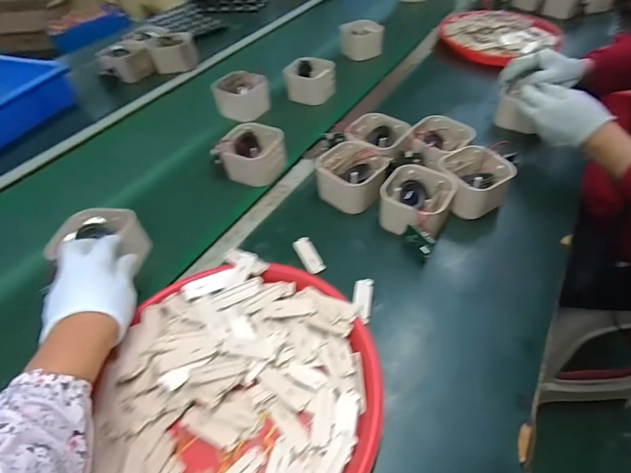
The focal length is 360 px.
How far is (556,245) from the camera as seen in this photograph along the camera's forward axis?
0.471 m

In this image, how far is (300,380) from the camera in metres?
0.376

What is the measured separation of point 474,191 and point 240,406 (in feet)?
1.307

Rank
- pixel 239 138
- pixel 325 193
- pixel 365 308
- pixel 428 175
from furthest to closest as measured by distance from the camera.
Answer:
pixel 239 138
pixel 325 193
pixel 428 175
pixel 365 308

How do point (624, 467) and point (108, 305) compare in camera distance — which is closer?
point (108, 305)

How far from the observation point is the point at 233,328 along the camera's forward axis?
40.8 centimetres

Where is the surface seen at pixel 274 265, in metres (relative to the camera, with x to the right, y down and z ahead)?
(-0.049, 0.036, 0.450)

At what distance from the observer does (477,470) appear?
32.9cm

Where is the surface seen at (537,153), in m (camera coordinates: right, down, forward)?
(0.389, -0.146, 0.606)

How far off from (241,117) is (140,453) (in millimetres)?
598

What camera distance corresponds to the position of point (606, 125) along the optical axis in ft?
1.595

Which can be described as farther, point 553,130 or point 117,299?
point 553,130

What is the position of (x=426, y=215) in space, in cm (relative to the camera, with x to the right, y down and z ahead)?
(14.3, -2.7, 45.5)

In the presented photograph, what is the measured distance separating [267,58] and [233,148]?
0.489 metres

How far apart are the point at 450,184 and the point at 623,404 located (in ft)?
3.030

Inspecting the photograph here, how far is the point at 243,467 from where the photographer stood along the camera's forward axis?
0.338m

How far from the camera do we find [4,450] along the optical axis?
0.822 feet

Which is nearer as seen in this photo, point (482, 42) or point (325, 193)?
point (325, 193)

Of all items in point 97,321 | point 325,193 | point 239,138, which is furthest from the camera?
point 239,138

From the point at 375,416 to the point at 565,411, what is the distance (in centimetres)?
99.4

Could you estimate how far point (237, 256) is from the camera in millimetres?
459

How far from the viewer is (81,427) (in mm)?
292

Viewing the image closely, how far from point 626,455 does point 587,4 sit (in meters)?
1.192
